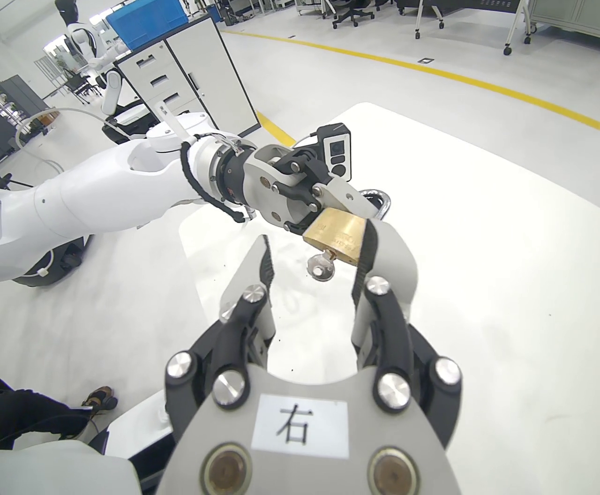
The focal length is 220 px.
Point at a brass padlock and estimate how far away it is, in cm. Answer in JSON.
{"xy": [335, 233], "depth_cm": 15.6}
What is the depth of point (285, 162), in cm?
17.5
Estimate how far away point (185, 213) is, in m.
1.74
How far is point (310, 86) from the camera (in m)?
2.40
